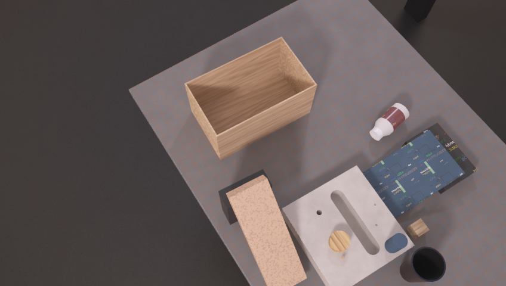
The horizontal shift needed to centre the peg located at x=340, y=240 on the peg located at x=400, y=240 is 11.0 centimeters.
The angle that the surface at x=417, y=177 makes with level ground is 12°.
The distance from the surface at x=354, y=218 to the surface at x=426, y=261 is 16.8 centimeters.
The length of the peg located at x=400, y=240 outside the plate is 5.7 centimeters.
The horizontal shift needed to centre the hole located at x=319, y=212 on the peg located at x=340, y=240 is 7.3 centimeters.
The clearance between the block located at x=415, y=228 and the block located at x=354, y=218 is 2.4 centimeters.
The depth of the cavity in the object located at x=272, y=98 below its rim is 12.9 centimeters.
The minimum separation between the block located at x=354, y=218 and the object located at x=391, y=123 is 9.6 centimeters.
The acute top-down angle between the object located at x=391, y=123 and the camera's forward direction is 46°.
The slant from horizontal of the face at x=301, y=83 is 90°.
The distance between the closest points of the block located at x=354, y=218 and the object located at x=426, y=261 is 1.2 centimeters.
